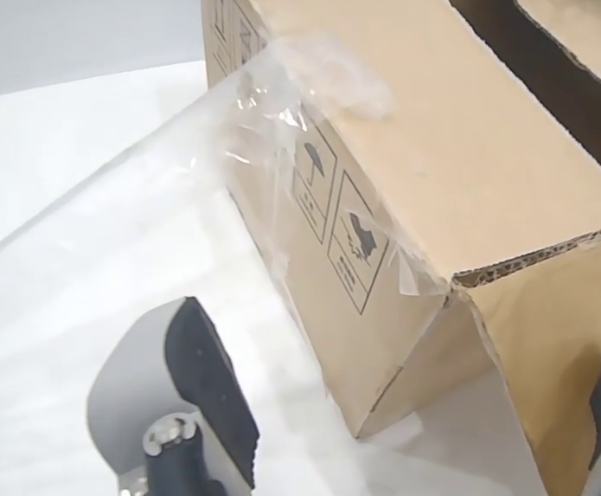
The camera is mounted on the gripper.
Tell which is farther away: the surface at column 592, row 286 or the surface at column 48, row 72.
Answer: the surface at column 48, row 72
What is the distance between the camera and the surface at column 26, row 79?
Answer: approx. 139.7cm
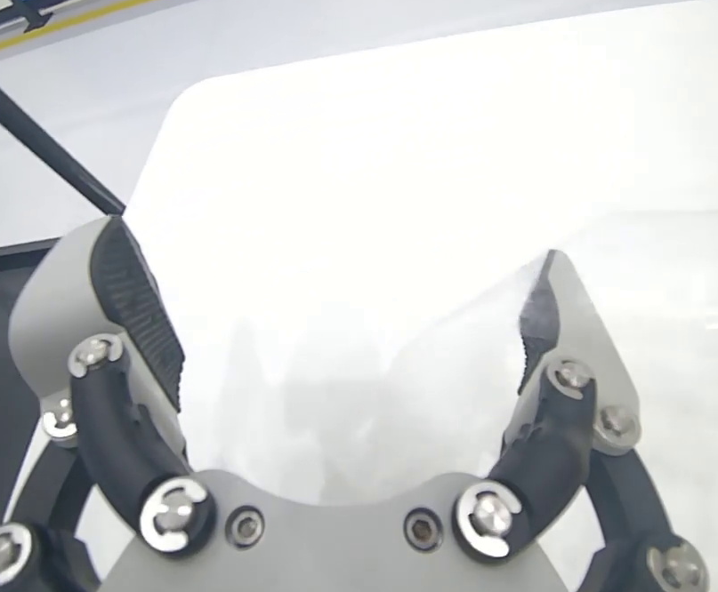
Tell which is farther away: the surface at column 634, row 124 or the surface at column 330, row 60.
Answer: the surface at column 330, row 60
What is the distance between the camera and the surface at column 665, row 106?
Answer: approx. 21.1cm
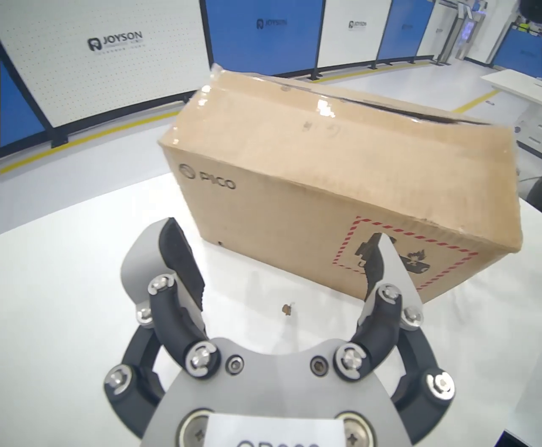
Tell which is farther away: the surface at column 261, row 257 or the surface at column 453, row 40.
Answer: the surface at column 453, row 40
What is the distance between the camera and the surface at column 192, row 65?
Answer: approx. 181.3cm
